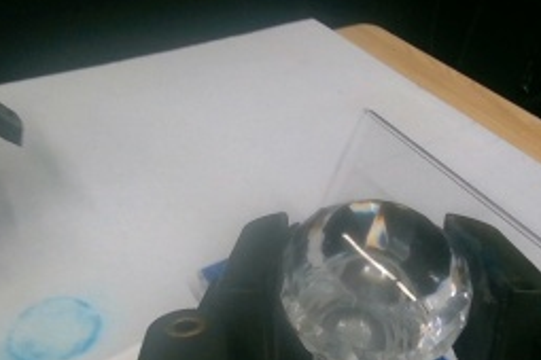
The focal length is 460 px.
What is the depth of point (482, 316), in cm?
8.3
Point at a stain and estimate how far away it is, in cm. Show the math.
Pixel: (56, 329)
Endpoints: (11, 330), (100, 330)
Span in the image = 100 − 11 = 89 px
True span ≈ 4.9 cm
Distance from the camera = focal length × true span ÷ span in the image = 460 × 4.9 ÷ 89 = 25.3 cm
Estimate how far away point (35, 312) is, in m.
0.267
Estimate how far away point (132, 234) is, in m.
0.315
